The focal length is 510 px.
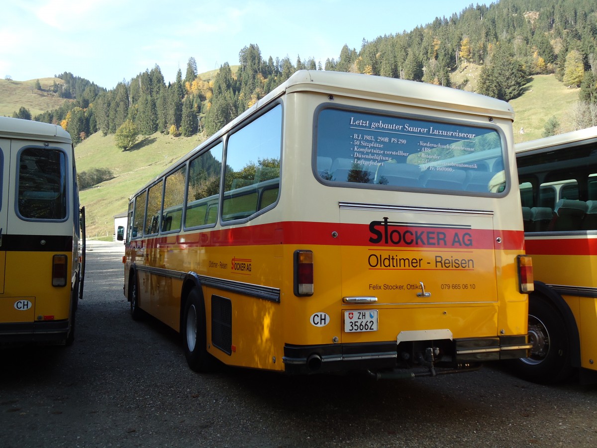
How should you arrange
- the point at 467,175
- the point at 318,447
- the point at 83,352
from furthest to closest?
the point at 83,352 > the point at 467,175 > the point at 318,447

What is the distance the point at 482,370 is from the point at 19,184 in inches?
232

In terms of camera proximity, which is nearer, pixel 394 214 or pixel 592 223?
pixel 394 214

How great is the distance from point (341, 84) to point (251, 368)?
2.56m

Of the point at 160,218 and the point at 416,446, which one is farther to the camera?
the point at 160,218

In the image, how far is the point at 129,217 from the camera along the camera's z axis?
12422 millimetres

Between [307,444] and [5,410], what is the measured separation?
2.93 m

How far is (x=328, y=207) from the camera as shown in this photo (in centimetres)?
401

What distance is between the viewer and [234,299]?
15.9 ft

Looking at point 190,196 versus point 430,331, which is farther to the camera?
point 190,196

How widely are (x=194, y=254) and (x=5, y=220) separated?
2048 millimetres

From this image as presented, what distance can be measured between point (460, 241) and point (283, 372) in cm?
190

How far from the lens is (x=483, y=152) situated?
15.7 ft

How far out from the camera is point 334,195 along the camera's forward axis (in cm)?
405

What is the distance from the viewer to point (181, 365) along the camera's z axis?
648cm

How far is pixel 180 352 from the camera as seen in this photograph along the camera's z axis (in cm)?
725

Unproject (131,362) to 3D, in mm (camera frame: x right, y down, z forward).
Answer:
(-2192, 1813, 6656)

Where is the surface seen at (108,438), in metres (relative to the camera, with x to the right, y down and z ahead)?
(-1.53, 1.73, 4.09)

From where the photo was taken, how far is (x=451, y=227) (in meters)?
4.43

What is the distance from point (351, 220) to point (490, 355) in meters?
1.74

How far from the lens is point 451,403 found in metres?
5.02

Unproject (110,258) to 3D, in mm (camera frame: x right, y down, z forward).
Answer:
(-12828, 2328, 34625)

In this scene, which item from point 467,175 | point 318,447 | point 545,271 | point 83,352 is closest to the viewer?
point 318,447
